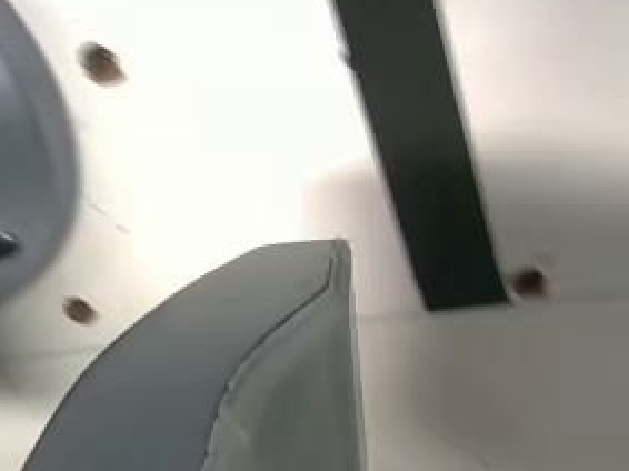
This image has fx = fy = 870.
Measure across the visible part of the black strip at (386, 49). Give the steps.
Actual span ≈ 1.8 cm
Edge pixels: (352, 60), (441, 34)
Span in pixels = sqrt((441 - 352)^2 + (60 - 34)^2) = 93 px
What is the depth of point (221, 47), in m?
0.175
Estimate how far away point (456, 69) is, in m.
0.168
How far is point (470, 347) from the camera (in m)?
0.209
